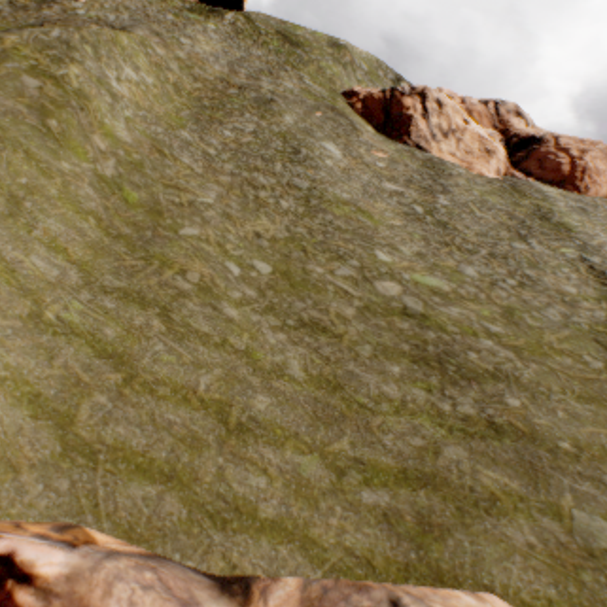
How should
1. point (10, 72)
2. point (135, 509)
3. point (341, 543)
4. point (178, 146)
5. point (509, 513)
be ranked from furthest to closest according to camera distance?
1. point (178, 146)
2. point (10, 72)
3. point (509, 513)
4. point (341, 543)
5. point (135, 509)

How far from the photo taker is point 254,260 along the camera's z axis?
2577 cm

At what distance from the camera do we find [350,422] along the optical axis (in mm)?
18029

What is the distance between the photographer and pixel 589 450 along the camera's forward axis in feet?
61.9

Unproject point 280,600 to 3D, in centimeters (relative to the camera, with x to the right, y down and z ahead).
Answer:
(-37, 443, 943)

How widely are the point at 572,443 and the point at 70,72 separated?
27965mm

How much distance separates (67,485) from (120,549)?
3902 mm

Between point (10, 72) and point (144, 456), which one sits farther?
point (10, 72)

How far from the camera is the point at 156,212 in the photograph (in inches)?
1014

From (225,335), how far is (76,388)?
19.8ft

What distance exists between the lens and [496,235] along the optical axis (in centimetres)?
3650

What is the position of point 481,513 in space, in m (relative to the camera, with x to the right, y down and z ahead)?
(4.33, 5.11, 15.61)

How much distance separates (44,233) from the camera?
19758 millimetres

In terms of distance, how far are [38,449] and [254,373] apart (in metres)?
7.26

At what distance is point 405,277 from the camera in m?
28.2

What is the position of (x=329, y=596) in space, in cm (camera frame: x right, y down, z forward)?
(37, 441, 957)

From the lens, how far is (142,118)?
1303 inches

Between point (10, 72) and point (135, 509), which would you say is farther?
point (10, 72)

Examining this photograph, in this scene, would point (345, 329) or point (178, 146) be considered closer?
point (345, 329)

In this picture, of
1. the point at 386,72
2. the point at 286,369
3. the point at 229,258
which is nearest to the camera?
the point at 286,369

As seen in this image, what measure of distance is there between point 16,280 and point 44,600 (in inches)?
462

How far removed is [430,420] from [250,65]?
46.7 metres

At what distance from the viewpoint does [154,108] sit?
117ft
